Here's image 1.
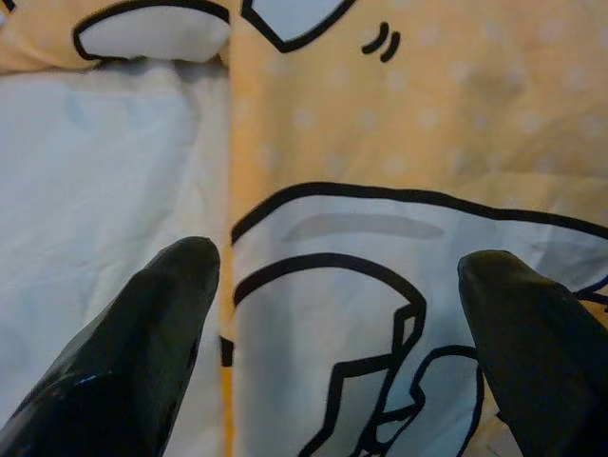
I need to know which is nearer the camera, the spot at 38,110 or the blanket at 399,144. The blanket at 399,144.
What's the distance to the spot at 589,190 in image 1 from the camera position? About 188 mm.
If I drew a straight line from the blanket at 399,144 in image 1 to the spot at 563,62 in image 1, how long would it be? About 89 mm.
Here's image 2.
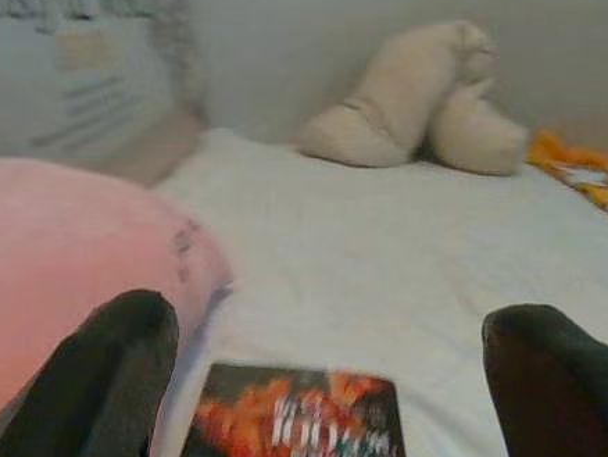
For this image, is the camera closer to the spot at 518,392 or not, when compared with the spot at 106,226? Yes.
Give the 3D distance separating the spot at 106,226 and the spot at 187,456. About 162 mm.
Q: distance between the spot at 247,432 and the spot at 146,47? About 795 mm.
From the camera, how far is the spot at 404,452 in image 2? About 373 mm.
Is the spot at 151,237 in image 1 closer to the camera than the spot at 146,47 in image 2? Yes.
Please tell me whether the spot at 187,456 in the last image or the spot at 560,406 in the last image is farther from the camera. The spot at 187,456 in the last image.
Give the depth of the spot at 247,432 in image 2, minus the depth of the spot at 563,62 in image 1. 196 mm.
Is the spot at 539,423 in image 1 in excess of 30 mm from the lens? Yes.
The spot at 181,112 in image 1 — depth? About 205 mm.
